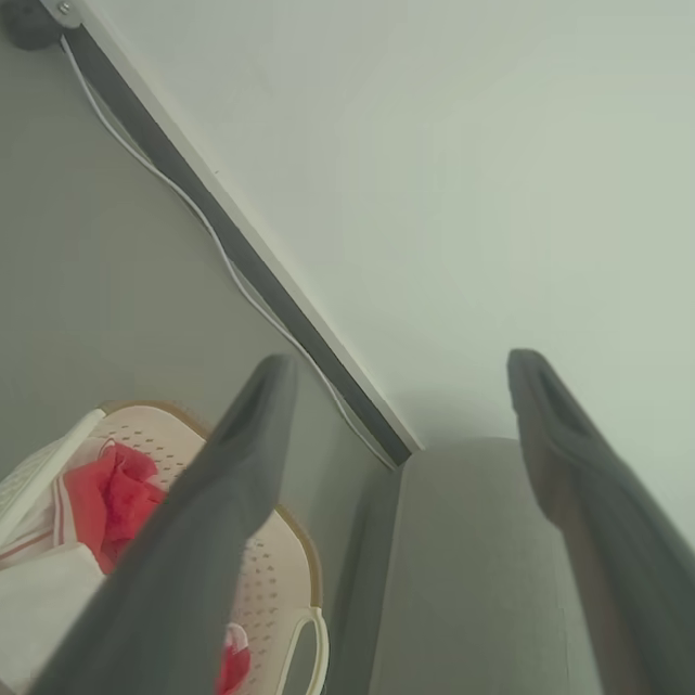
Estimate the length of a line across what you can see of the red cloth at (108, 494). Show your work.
Real size ≈ 8.3 cm
Opposite edges: (77, 538), (139, 452)
Size in the image = √((139 - 77)² + (538 - 452)²) = 106 px
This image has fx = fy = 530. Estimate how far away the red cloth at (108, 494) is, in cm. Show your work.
Distance = focal length × real size / size in the image = 530 × 8.3 / 106 = 41.5 cm
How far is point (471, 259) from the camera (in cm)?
77.8
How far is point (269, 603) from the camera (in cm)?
52.5
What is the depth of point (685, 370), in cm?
83.1
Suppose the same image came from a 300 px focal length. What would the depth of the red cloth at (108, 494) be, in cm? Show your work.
Distance = focal length × real size / size in the image = 300 × 8.3 / 106 = 23.5 cm
